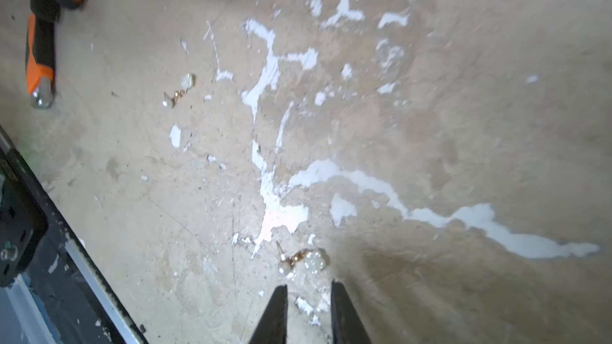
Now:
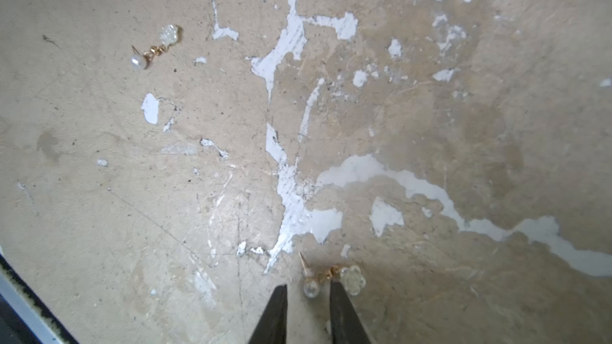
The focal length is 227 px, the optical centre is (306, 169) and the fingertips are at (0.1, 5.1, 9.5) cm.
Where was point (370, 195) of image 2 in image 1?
[330, 192]
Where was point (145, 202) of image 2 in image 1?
[171, 206]
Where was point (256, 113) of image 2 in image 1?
[245, 133]
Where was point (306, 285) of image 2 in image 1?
[281, 267]
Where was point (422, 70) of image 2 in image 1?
[368, 87]
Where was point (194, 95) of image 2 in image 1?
[204, 123]
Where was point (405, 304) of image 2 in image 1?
[360, 284]
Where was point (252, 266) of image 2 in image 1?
[242, 252]
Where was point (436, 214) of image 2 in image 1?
[383, 206]
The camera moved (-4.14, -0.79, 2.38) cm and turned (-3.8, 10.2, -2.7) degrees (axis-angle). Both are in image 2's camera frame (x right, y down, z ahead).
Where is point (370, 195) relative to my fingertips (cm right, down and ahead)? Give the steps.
In image 1: (330, 192)
Lens distortion: small
Without the rotation = (330, 192) rotated by (3.8, -10.2, 2.7) degrees = (289, 177)
Shift in x = 289 - 370 = -81 px
Pixels from centre = 289 - 306 = -17 px
Depth = (focal length × move right - pixels from centre × move ahead) / shift = (227 × (-4.14) - (-17) × 2.38) / (-81) = (-939.78 - (-40.46)) / (-81) = -899.32 / (-81) = 11.1 cm
Right of the camera = (x - centre x) × depth / focal length = (370 - 306) × 11.1 / 227 = 3.1 cm
Down from the camera = (y - centre y) × depth / focal length = (195 - 169) × 11.1 / 227 = 1.3 cm
Offset = (right, down, depth) - fingertips = (3.1, 1.3, 11.1) - (0.1, 5.1, 9.5) = (3.0, -3.8, 1.6) cm
Between the fingers? no
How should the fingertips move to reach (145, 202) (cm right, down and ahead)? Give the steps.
In image 1: (171, 206)
Lens distortion: small
Without the rotation = (171, 206) rotated by (3.8, -10.2, 2.7) degrees = (109, 186)
Shift in x = 109 - 145 = -36 px
Pixels from centre = 109 - 306 = -197 px
Depth = (focal length × move right - pixels from centre × move ahead) / shift = (227 × (-4.14) - (-197) × 2.38) / (-36) = (-939.78 - (-468.86)) / (-36) = -470.92 / (-36) = 13.1 cm
Right of the camera = (x - centre x) × depth / focal length = (145 - 306) × 13.1 / 227 = -9.3 cm
Down from the camera = (y - centre y) × depth / focal length = (202 - 169) × 13.1 / 227 = 1.9 cm
Offset = (right, down, depth) - fingertips = (-9.3, 1.9, 13.1) - (0.1, 5.1, 9.5) = (-9.4, -3.2, 3.6) cm
Between the fingers? no
